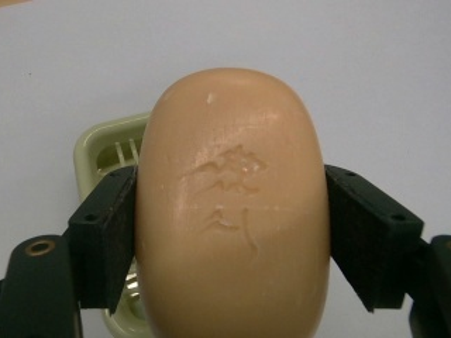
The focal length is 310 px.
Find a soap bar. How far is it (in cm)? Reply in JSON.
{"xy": [231, 202], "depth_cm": 7.4}
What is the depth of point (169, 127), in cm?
8.2
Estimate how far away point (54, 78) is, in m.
0.237
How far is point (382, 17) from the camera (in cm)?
28.0
